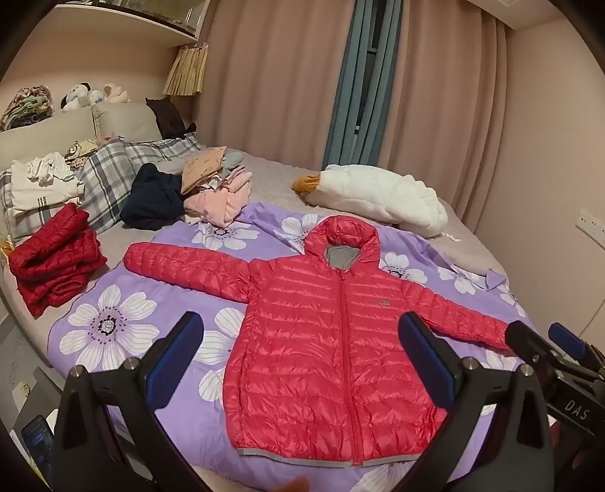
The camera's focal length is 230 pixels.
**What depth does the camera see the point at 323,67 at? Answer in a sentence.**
The camera sees the point at 323,67 at a depth of 46.2 inches.

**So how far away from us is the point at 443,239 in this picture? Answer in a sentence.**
In this image, the depth of the point at 443,239 is roughly 32.9 inches.

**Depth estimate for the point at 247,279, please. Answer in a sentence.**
The distance between the camera and the point at 247,279 comes out to 20.4 inches.

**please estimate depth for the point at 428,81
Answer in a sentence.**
The point at 428,81 has a depth from the camera of 41.9 inches.

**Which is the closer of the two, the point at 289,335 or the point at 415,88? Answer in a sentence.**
Depth-wise, of the point at 289,335 and the point at 415,88, the nearer is the point at 289,335.

